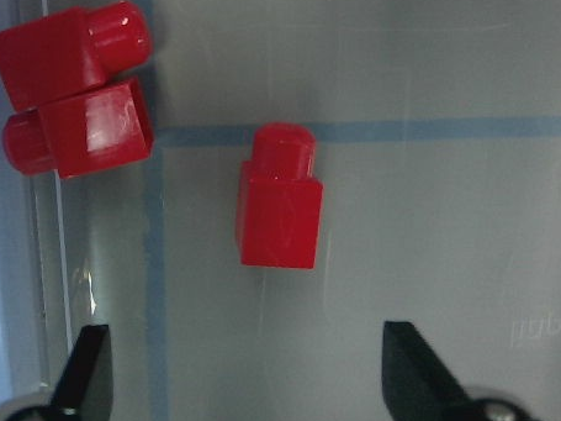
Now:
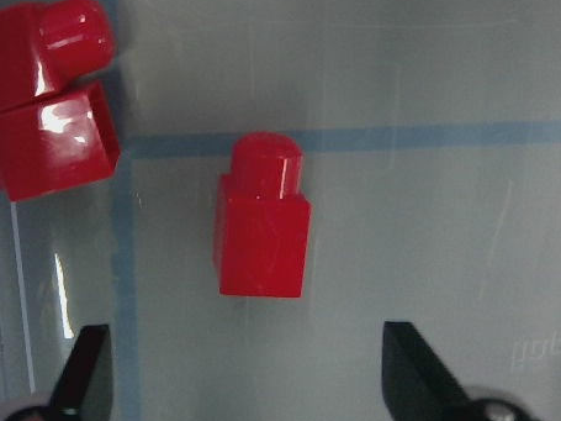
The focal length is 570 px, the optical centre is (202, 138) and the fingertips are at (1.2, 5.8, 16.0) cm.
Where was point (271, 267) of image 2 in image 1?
[287, 242]
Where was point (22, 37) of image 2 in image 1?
[73, 37]
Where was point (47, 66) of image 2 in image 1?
[94, 61]
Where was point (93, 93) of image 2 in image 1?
[132, 85]
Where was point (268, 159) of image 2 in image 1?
[285, 145]
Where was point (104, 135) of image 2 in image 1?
[141, 122]
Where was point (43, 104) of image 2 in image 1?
[90, 94]
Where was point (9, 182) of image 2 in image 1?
[58, 161]
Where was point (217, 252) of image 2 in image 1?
[239, 228]
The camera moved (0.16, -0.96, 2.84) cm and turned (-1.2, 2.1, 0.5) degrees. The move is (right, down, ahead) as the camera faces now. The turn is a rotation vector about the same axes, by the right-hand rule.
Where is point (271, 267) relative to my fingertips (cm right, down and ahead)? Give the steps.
Same point in image 1: (287, 242)
Lens distortion: small
Without the rotation = (287, 242) rotated by (1.2, -2.1, -0.5) degrees = (266, 229)
Disparity in y = 229 - 267 = -38 px
Pixels from centre = 229 - 138 = 91 px
Depth = (focal length * move down - pixels from centre * move ahead) / disparity = (570 * (-0.96) - 91 * 2.84) / (-38) = (-547.2 - 258.44) / (-38) = -805.64 / (-38) = 21.2 cm
Right of the camera = (x - centre x) * depth / focal length = (271 - 202) * 21.2 / 570 = 2.6 cm
Down from the camera = (y - centre y) * depth / focal length = (267 - 138) * 21.2 / 570 = 4.8 cm
Offset = (right, down, depth) - fingertips = (2.6, 4.8, 21.2) - (1.2, 5.8, 16.0) = (1.4, -1.0, 5.2) cm
Is that point where the fingertips would close? no
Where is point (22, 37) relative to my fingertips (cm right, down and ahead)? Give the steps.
Same point in image 1: (73, 37)
Lens distortion: small
Without the rotation = (73, 37) rotated by (1.2, -2.1, -0.5) degrees = (49, 25)
Disparity in x = 49 - 22 = 27 px
Pixels from centre = 49 - 202 = -153 px
Depth = (focal length * move right - pixels from centre * move ahead) / disparity = (570 * 0.16 - (-153) * 2.84) / 27 = (91.2 - (-434.52)) / 27 = 525.72 / 27 = 19.5 cm
Right of the camera = (x - centre x) * depth / focal length = (22 - 202) * 19.5 / 570 = -6.2 cm
Down from the camera = (y - centre y) * depth / focal length = (37 - 138) * 19.5 / 570 = -3.5 cm
Offset = (right, down, depth) - fingertips = (-6.2, -3.5, 19.5) - (1.2, 5.8, 16.0) = (-7.4, -9.3, 3.5) cm
Is that point where the fingertips would close? no
